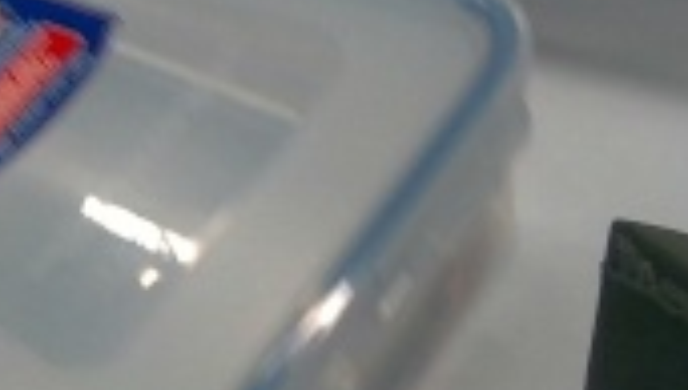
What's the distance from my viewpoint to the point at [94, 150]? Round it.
16 centimeters
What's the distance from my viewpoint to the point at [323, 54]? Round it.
17 centimeters
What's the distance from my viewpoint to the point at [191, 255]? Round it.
15 centimeters
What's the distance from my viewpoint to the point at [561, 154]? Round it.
23 centimeters
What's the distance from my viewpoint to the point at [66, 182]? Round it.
16 centimeters
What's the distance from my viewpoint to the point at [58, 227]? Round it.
16 centimeters
